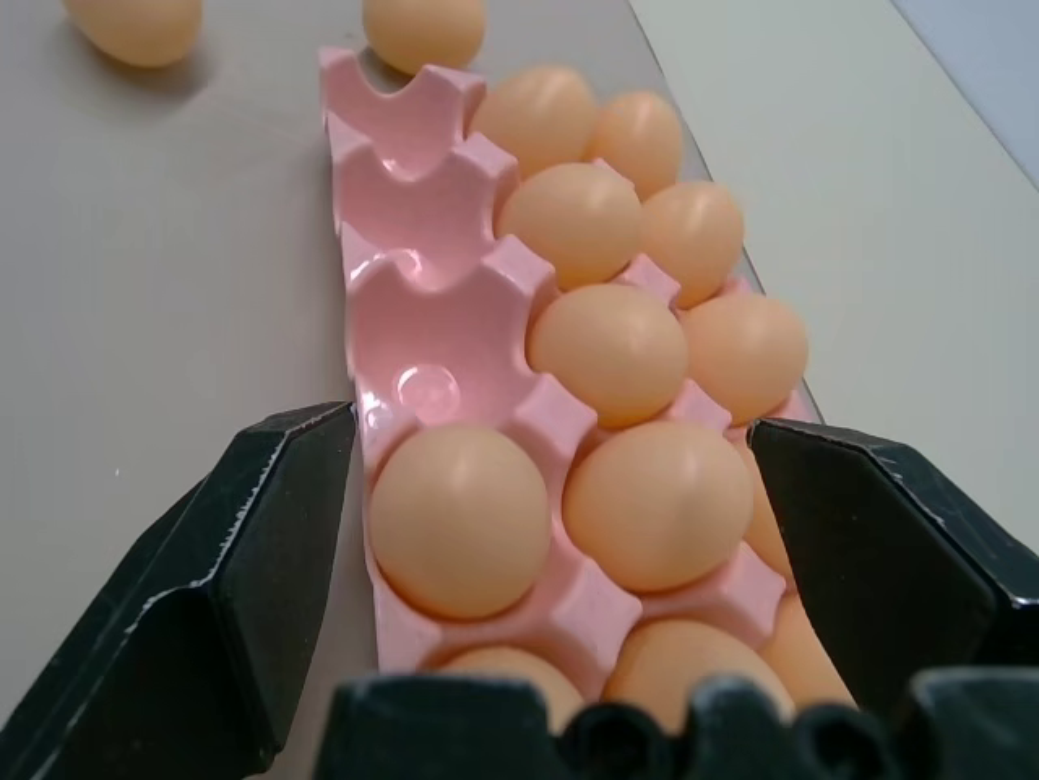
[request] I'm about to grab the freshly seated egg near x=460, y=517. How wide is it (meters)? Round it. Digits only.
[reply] 0.04
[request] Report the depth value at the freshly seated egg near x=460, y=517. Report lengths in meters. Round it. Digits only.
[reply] 0.12
